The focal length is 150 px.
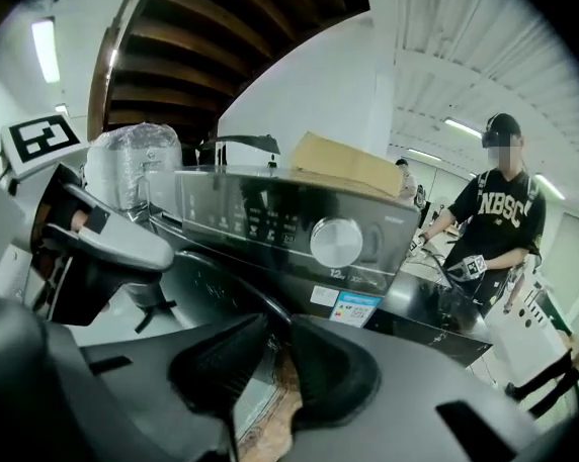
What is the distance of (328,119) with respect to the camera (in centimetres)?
114.6

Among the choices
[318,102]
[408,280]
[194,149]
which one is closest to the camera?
[408,280]

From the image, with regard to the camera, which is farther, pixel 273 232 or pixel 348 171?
pixel 348 171

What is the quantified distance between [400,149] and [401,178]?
5.109 m

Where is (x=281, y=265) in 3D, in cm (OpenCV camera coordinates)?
(-1.1, 5.1, 22.2)

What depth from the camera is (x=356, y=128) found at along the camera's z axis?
3.648 feet

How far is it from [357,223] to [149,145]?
98.3 centimetres

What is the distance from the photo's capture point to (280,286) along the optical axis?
9.26 inches

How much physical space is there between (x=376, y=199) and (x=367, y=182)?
0.577 metres

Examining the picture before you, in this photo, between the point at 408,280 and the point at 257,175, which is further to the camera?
the point at 408,280

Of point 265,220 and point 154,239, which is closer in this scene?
point 154,239

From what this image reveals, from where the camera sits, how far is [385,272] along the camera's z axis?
0.187 meters

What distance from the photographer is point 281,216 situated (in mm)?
199

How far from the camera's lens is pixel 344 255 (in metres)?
0.178

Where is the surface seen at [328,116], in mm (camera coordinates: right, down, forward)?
(342, -980, 1135)

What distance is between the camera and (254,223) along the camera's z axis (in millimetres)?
213

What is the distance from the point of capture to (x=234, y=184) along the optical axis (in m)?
0.203

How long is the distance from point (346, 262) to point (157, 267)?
19.3 centimetres

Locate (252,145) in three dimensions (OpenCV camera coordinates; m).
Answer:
(-0.258, -0.620, 1.002)

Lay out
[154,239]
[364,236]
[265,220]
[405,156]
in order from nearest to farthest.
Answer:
[154,239] < [364,236] < [265,220] < [405,156]

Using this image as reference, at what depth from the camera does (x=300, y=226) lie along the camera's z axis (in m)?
0.197

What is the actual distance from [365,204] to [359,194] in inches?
0.54

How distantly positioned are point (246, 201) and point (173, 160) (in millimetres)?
857
